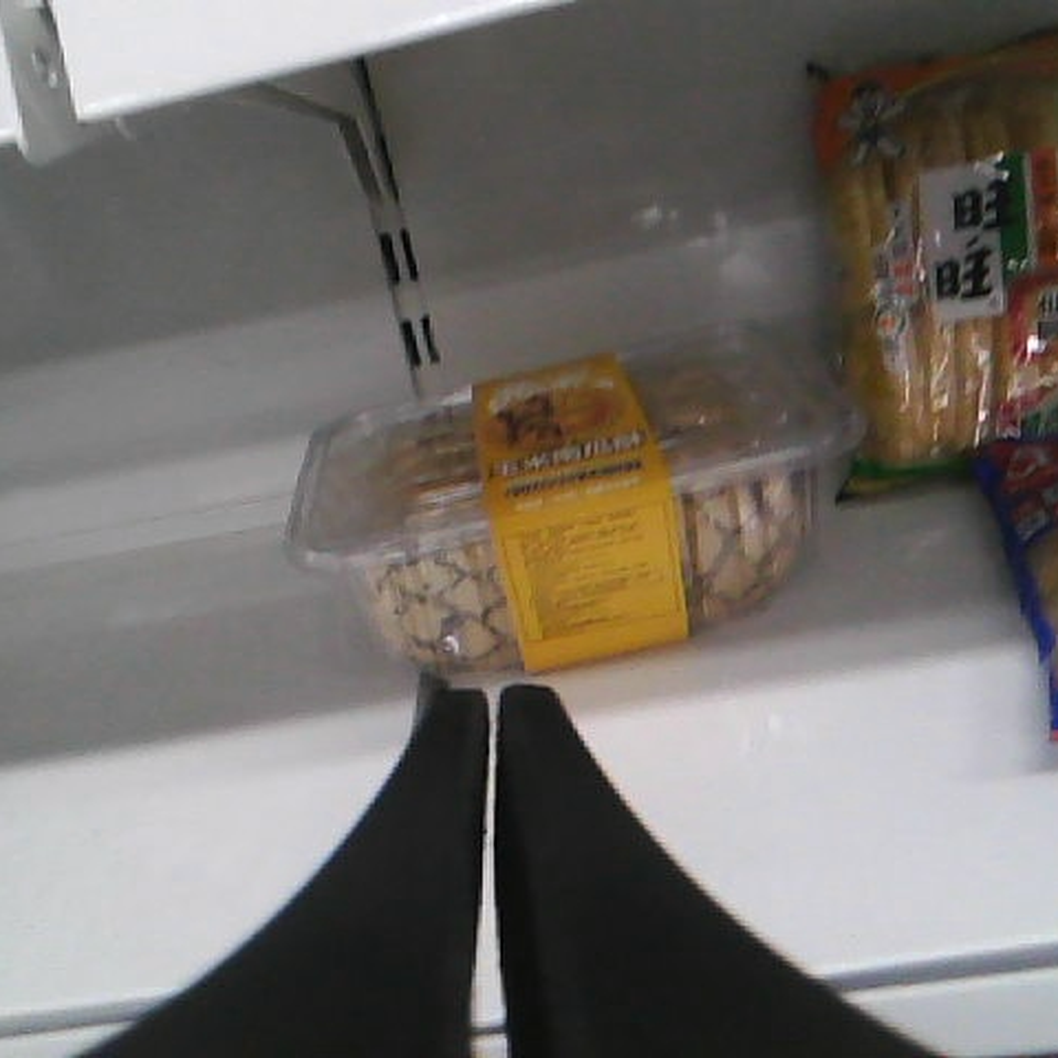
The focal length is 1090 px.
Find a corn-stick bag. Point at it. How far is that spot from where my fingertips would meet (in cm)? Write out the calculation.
Where the fingertips would meet: pixel (492, 773), depth ≈ 12.0 cm
Corn-stick bag: pixel (970, 347), depth ≈ 52.7 cm
Ahead = object depth - fingertip depth = 52.7 - 12.0 = 40.7 cm
Right of the fingertips ≈ 23.1 cm
Down from the fingertips ≈ -10.5 cm
Straight-line distance = sqrt(ahead^2 + right^2 + down^2) = sqrt(40.7^2 + 23.1^2 + (-10.5)^2) = 48.0 cm
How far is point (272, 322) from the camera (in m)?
0.629
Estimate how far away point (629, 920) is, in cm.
7.3
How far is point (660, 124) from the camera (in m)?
0.567
